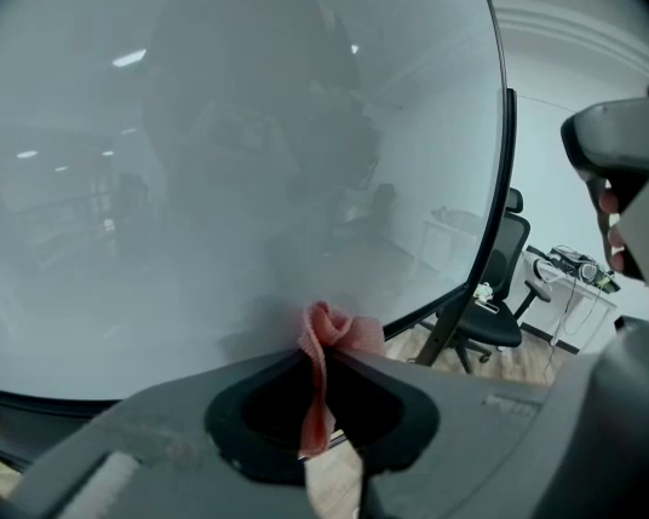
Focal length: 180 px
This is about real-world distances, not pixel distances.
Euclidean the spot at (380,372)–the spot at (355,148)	11 centimeters
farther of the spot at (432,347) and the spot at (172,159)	the spot at (432,347)
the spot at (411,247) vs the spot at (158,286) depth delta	8 centimeters
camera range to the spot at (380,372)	7 centimeters
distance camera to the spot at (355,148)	9 centimeters
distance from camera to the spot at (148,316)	6 centimeters
